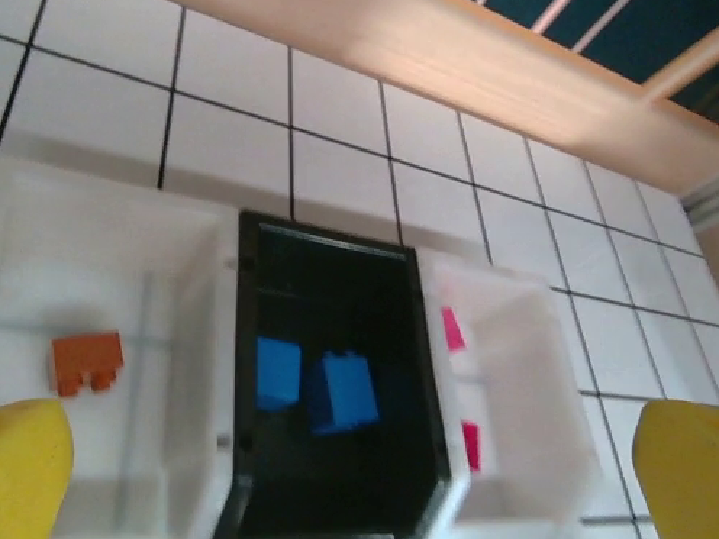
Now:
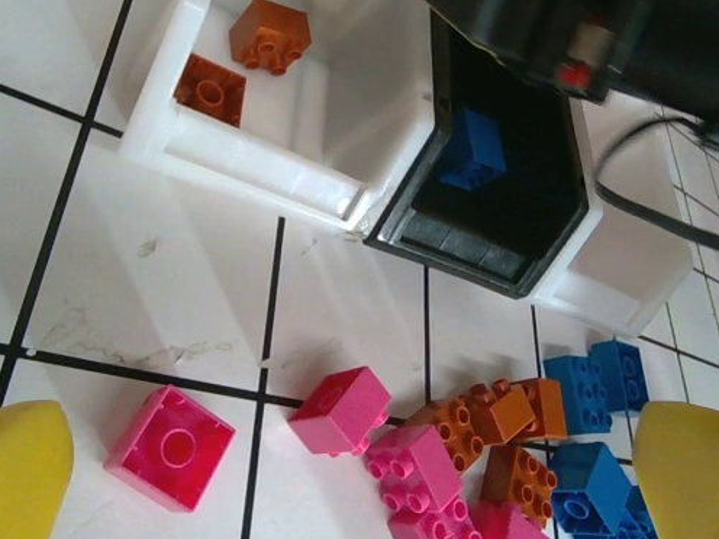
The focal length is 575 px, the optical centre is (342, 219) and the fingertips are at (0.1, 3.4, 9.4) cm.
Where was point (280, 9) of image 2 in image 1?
[78, 348]
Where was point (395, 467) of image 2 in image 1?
out of view
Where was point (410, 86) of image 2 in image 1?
[210, 428]
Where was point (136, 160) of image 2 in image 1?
out of view
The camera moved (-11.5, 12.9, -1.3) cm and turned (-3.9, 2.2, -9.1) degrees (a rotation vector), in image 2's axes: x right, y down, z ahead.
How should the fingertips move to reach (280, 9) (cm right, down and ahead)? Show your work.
Match in image 1: (78, 348)
Lens distortion: small
Corrected for the turn = (78, 348) rotated by (3.9, -2.2, 9.1) degrees = (40, 264)
Shift in y = 264 - 9 = 255 px
Pixels from centre = 264 - 219 = 45 px
Depth = (focal length * move down - pixels from centre * move ahead) / shift = (575 * 12.9 - 45 * (-1.3)) / 255 = (7417.5 - (-58.5)) / 255 = 7476 / 255 = 29.3 cm
Right of the camera = (x - centre x) * depth / focal length = (280 - 342) * 29.3 / 575 = -3.2 cm
Down from the camera = (y - centre y) * depth / focal length = (9 - 219) * 29.3 / 575 = -10.7 cm
Offset = (right, down, depth) - fingertips = (-3.2, -10.7, 29.3) - (0.1, 3.4, 9.4) = (-3.3, -14.1, 19.9) cm
If I closed now, would that point be between the fingertips? no
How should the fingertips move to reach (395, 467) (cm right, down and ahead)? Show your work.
Match in image 1: out of view, so can't triangulate
Depth: about 25.4 cm
Right of the camera = (x - centre x) * depth / focal length = (395 - 342) * 25.4 / 575 = 2.3 cm
Down from the camera = (y - centre y) * depth / focal length = (467 - 219) * 25.4 / 575 = 11.0 cm
Offset = (right, down, depth) - fingertips = (2.3, 11.0, 25.4) - (0.1, 3.4, 9.4) = (2.2, 7.6, 16.0) cm
If I closed now, would that point be between the fingertips? no
